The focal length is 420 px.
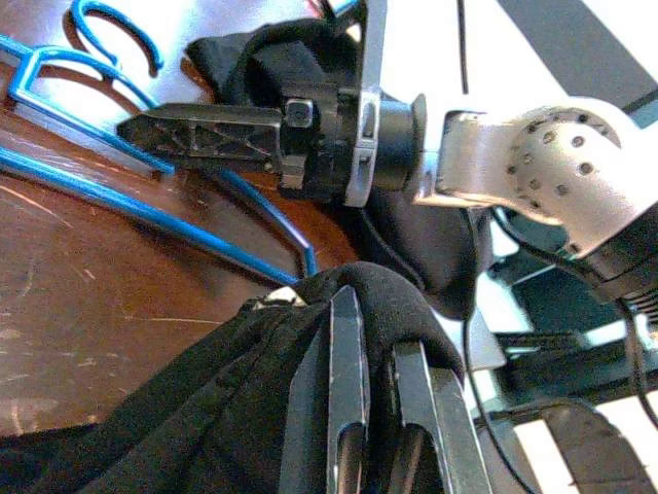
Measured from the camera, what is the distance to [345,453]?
0.06 m

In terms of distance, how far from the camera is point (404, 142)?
21.2 cm

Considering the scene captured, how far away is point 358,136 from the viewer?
7.76 inches

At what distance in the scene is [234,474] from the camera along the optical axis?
86 mm

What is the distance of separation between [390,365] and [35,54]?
0.662 feet

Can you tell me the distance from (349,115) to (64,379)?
0.15m

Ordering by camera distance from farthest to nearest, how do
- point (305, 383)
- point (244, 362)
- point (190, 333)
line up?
point (190, 333) > point (244, 362) > point (305, 383)

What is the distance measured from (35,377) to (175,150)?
0.11 m

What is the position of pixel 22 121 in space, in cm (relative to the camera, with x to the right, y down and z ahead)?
(-12.1, -4.9, 16.4)

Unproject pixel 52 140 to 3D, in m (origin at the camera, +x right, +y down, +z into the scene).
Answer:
(-0.113, -0.044, 0.171)

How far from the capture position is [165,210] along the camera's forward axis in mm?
202

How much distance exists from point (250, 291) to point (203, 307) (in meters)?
0.03

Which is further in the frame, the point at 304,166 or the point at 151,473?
the point at 304,166

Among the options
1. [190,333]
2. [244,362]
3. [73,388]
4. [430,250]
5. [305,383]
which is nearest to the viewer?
[305,383]

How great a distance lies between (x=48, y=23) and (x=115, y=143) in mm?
69

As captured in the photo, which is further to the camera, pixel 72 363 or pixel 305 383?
pixel 72 363

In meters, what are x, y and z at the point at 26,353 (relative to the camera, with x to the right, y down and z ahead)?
(-0.095, 0.033, 0.131)

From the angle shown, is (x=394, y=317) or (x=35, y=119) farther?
(x=35, y=119)

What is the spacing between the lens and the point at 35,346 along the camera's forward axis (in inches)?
5.26

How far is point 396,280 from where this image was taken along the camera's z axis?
10.4 cm

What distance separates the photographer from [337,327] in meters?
0.08

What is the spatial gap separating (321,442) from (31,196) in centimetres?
14.9

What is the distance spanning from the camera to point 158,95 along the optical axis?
0.792 ft
